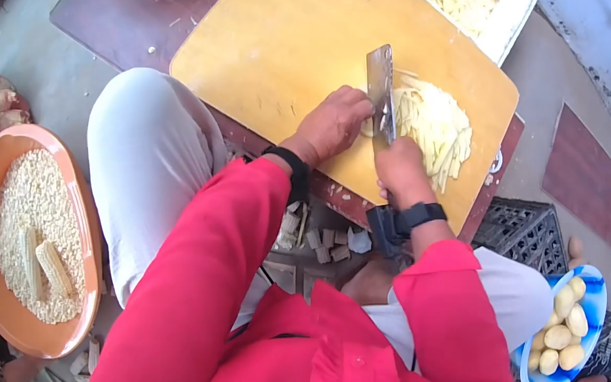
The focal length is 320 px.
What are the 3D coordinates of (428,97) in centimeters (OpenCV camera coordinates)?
(20.9, -17.0, 52.7)

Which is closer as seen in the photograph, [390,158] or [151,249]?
[151,249]

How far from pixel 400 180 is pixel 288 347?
0.789ft

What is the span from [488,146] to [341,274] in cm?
47.4

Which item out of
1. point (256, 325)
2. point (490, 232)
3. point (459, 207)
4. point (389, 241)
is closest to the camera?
point (256, 325)

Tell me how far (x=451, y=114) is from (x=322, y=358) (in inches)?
18.47

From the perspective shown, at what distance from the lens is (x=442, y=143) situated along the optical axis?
525mm

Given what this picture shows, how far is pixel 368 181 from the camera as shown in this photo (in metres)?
0.528

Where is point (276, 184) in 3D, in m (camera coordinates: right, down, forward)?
(-0.033, -0.008, 0.373)

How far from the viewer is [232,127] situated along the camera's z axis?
1.618 feet

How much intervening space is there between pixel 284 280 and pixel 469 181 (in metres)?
0.487

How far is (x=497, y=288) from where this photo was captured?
1.250ft

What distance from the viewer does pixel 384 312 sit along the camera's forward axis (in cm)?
47.5

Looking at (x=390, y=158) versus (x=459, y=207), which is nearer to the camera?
(x=390, y=158)

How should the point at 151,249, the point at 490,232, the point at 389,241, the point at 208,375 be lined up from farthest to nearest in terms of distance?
1. the point at 490,232
2. the point at 389,241
3. the point at 151,249
4. the point at 208,375

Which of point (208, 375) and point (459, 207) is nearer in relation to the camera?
point (208, 375)

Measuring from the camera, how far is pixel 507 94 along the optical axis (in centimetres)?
57.4

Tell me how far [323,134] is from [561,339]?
0.785 meters

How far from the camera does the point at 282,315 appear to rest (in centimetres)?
37.1

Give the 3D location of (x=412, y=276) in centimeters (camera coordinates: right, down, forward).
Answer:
(11.8, 9.7, 33.9)

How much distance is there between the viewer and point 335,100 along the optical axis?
0.463 meters

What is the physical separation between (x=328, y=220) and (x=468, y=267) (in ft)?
1.604

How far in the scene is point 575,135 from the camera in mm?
936
